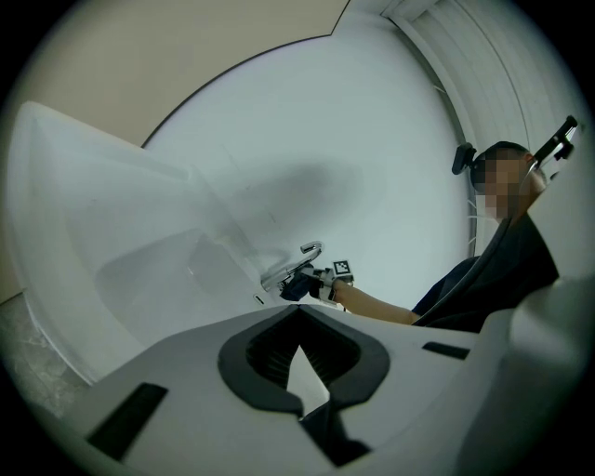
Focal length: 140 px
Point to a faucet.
(296,265)
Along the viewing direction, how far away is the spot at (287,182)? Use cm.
~50.8 centimeters
